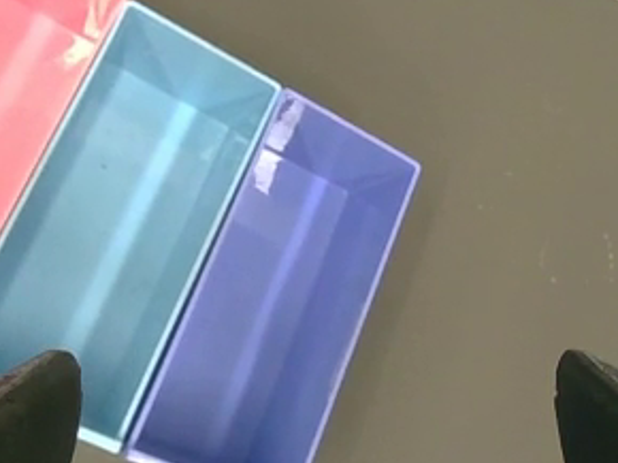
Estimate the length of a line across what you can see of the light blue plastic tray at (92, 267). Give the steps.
Physical size ≈ 8.7 cm
Edges: (30, 188), (196, 275)
Size in pixels = √((196 - 30)² + (275 - 188)²) = 187 px
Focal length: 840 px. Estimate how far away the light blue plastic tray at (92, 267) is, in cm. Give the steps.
Depth = focal length × physical size / size in pixels = 840 × 8.7 / 187 = 39.1 cm
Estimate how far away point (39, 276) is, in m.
0.382
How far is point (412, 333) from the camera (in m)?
0.451
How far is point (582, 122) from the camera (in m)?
0.514
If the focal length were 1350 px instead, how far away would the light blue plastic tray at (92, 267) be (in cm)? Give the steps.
Depth = focal length × physical size / size in pixels = 1350 × 8.7 / 187 = 62.8 cm
